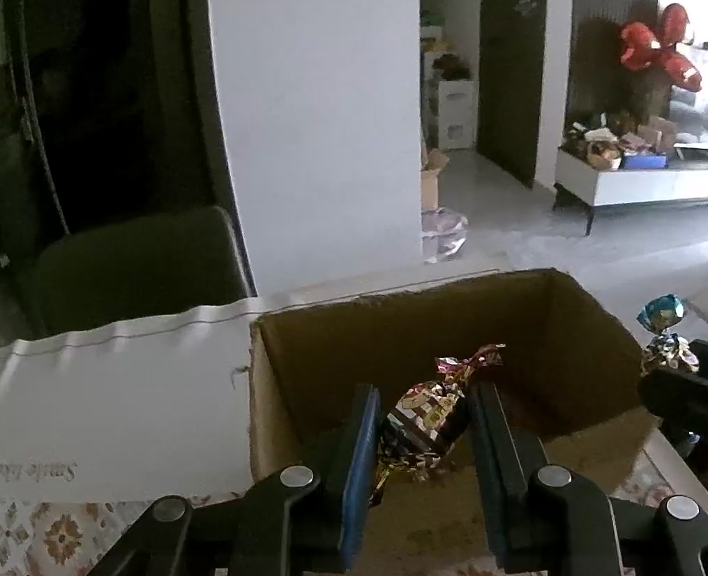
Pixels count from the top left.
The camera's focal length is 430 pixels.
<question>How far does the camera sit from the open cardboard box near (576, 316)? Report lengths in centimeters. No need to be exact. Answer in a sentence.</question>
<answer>I'd say 28 cm.</answer>
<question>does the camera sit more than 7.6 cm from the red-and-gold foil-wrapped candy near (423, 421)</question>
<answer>yes</answer>
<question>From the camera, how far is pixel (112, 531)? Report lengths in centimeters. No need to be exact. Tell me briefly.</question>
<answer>30 cm or so.</answer>
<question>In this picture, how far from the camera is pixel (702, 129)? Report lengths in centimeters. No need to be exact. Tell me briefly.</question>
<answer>Depth: 209 cm.</answer>
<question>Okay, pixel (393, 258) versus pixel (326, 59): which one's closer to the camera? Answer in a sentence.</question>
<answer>The nearer one is pixel (326, 59).</answer>
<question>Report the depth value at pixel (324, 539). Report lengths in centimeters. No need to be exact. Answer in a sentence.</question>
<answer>Its depth is about 7 cm.</answer>
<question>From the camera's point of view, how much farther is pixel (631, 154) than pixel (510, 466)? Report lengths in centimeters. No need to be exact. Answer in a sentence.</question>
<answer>Pixel (631, 154) sits 171 cm further back.</answer>
